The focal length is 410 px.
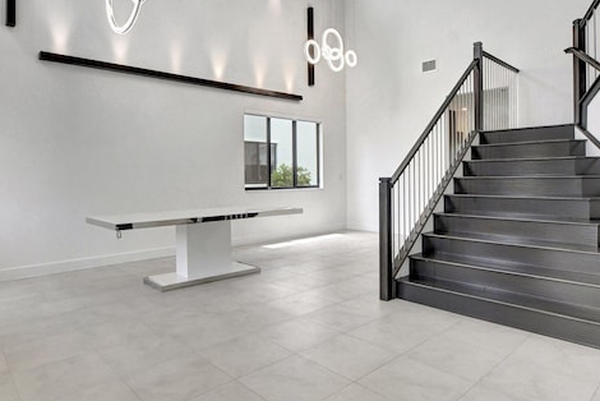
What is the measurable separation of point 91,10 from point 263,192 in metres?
3.91

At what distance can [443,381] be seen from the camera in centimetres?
252

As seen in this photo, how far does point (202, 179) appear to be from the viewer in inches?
259

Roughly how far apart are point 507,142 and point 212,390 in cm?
483

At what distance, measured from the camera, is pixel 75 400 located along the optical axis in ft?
7.60

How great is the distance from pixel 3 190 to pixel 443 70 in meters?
7.09

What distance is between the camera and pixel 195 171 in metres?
6.49

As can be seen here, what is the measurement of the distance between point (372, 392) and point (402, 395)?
0.17 meters

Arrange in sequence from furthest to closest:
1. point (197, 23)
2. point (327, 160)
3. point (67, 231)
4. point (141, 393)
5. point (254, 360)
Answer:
point (327, 160), point (197, 23), point (67, 231), point (254, 360), point (141, 393)

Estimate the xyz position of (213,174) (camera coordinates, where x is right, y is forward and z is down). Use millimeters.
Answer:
(-1433, 6724, -441)

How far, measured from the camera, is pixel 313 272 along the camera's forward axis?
5224mm

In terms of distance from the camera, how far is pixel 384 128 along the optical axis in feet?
27.5

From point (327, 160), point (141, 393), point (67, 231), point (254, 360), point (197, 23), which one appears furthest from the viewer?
point (327, 160)

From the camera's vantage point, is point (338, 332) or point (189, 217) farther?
point (189, 217)

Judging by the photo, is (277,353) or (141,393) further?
(277,353)

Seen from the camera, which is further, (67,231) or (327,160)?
(327,160)

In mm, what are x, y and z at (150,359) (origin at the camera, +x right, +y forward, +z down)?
(-1024, 2821, 1077)

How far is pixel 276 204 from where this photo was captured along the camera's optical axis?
7.74 m

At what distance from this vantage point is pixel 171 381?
253 cm

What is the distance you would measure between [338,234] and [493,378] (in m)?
5.87

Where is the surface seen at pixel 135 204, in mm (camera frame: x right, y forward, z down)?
(-2372, 5849, 58)

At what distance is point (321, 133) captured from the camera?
28.3 feet

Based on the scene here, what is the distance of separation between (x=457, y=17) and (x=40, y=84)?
6.74 m
